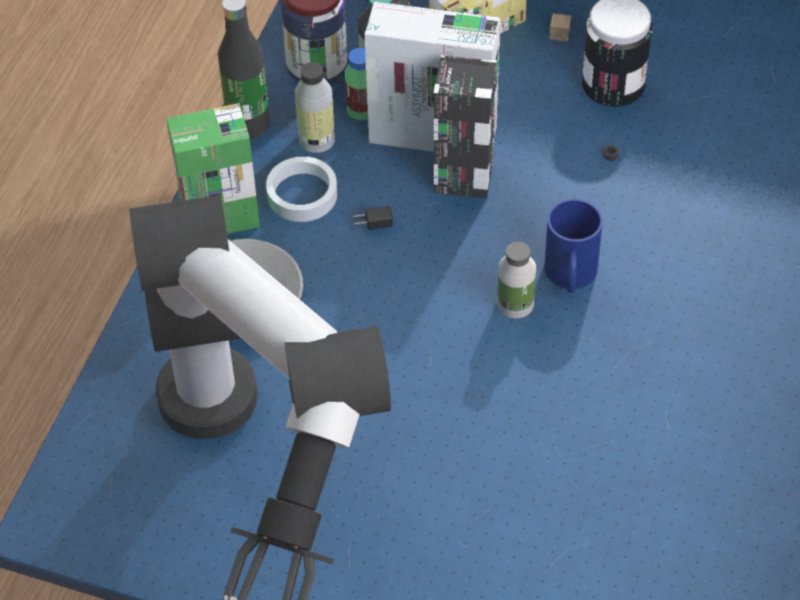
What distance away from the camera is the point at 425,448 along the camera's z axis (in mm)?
2379

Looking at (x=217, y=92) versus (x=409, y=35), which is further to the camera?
(x=217, y=92)

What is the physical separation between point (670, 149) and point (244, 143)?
0.603 meters

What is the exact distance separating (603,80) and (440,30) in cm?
28.0

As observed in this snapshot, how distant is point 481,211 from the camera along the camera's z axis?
2.604 metres

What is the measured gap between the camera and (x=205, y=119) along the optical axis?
8.111ft

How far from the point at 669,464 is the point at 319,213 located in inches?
23.05

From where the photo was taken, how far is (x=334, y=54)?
8.873ft

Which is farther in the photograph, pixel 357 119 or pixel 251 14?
pixel 251 14

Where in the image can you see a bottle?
(314, 109)

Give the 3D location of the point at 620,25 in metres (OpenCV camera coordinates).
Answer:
(0.296, -0.369, 2.616)

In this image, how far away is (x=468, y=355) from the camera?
2.462 meters

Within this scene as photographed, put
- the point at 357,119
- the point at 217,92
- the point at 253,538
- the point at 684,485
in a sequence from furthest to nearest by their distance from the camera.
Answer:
1. the point at 217,92
2. the point at 357,119
3. the point at 684,485
4. the point at 253,538

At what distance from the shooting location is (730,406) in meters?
2.409

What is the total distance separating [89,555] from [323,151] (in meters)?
0.682

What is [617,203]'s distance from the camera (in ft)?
8.558

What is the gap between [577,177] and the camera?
2.637 metres

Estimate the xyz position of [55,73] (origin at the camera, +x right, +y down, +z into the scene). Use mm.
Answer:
(-681, -448, 3852)
